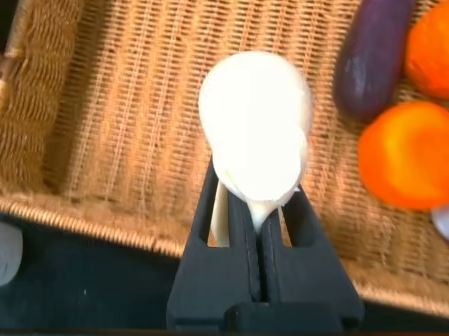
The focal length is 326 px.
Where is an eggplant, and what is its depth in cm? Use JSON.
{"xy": [373, 45], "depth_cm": 22.7}
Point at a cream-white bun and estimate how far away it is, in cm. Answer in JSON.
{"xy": [255, 126], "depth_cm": 7.8}
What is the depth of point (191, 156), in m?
0.271
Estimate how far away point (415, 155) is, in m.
0.204
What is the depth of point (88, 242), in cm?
27.3
